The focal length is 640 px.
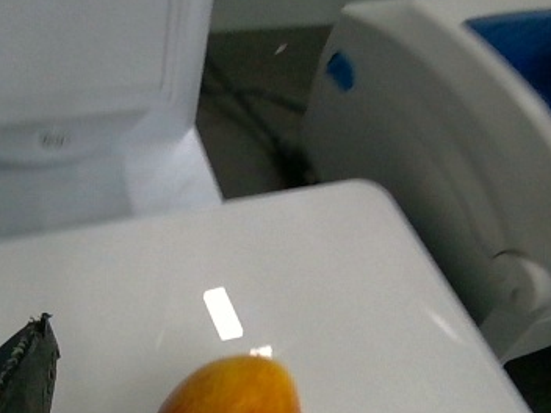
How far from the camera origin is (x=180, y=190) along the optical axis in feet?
1.212

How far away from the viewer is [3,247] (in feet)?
0.945

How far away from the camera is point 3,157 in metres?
0.337

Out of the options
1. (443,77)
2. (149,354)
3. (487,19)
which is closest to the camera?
(149,354)

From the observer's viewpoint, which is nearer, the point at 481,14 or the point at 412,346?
the point at 412,346

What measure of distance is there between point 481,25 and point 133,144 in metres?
0.226

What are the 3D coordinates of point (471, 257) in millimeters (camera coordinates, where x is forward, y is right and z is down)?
(329, 101, 26)

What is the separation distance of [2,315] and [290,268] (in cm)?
13.7

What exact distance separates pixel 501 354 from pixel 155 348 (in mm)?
205

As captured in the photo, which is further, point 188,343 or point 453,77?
point 453,77

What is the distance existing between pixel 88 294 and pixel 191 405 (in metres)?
0.094

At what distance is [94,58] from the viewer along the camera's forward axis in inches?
11.34

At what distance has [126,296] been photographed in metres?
0.289

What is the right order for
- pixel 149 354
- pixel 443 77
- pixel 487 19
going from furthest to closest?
pixel 487 19 > pixel 443 77 > pixel 149 354

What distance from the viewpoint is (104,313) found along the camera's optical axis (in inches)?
11.03

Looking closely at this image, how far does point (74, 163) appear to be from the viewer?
367 mm

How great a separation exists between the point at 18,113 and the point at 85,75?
0.037m

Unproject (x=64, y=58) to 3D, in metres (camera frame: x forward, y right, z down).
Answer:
(0.281, -0.095, -0.067)

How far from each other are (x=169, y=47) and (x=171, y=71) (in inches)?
0.63

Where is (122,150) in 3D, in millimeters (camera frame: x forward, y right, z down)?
(383, -93, -34)

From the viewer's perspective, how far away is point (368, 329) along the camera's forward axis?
12.13 inches

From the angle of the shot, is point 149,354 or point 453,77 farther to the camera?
point 453,77

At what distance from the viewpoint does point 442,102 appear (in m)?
0.321
